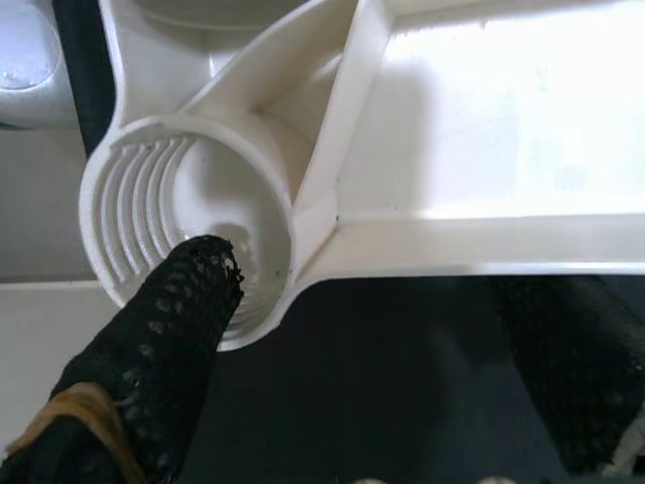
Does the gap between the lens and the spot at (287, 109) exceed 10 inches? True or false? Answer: false
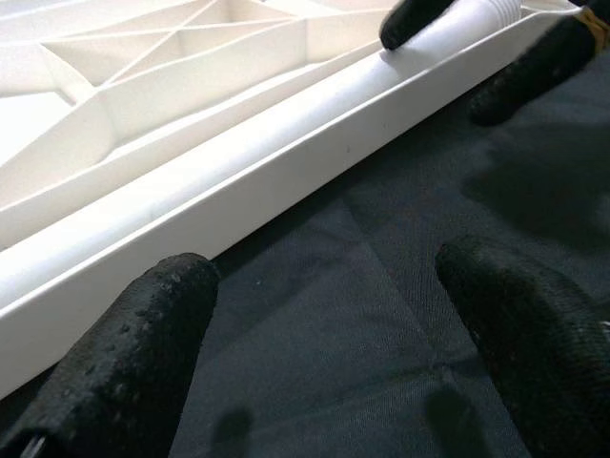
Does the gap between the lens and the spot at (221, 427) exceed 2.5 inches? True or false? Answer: true
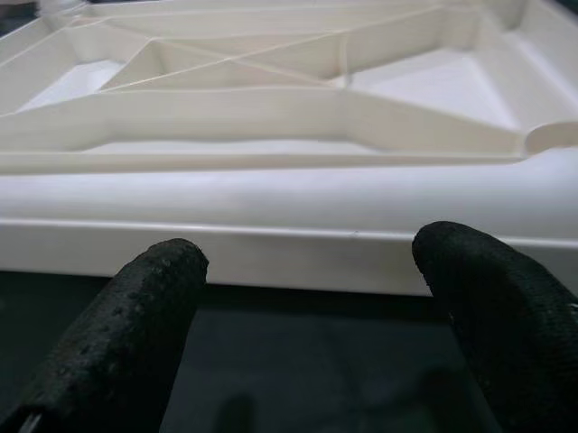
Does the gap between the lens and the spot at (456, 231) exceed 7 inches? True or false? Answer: false
